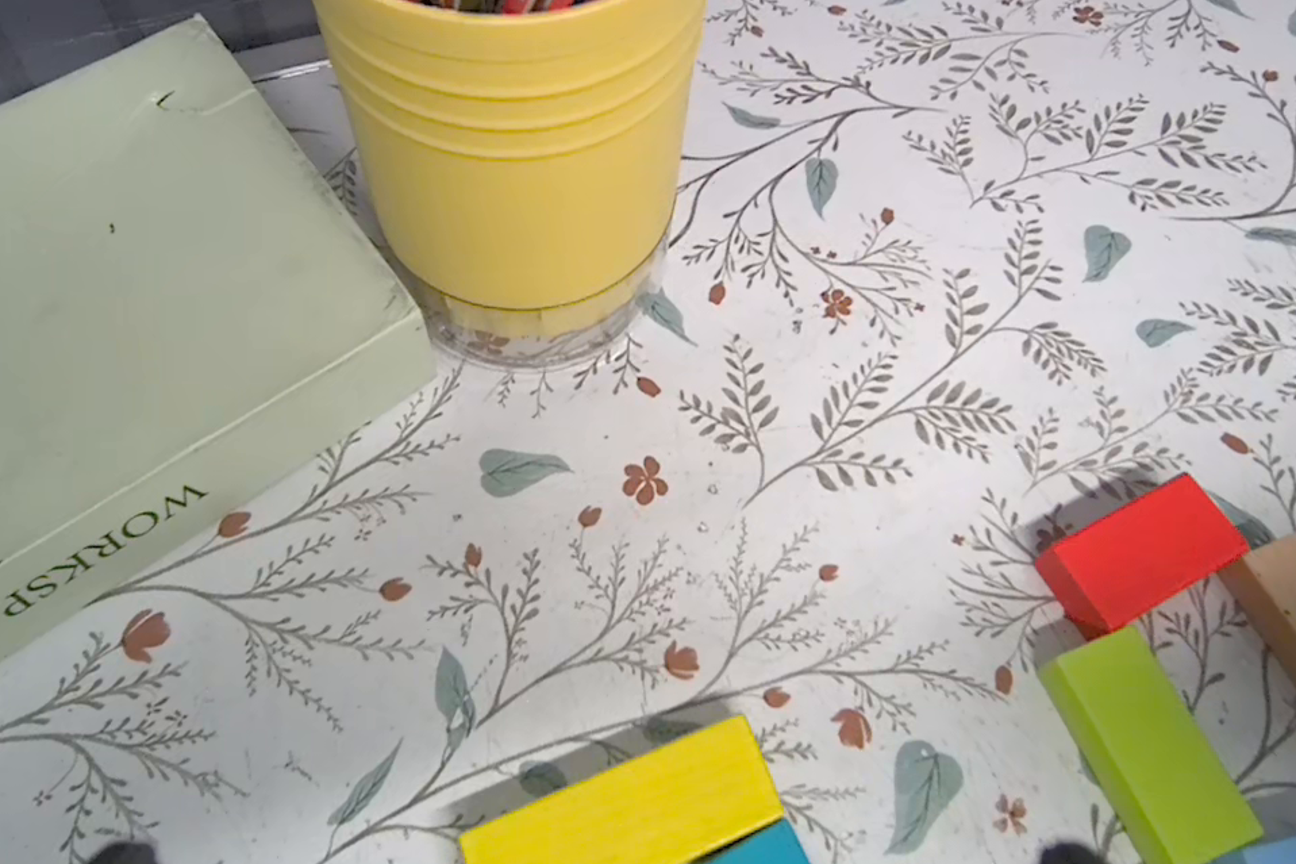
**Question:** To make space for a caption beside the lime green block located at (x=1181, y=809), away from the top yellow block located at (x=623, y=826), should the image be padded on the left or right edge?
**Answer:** Right

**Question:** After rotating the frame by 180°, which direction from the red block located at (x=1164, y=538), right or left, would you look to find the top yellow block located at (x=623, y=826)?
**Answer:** Right

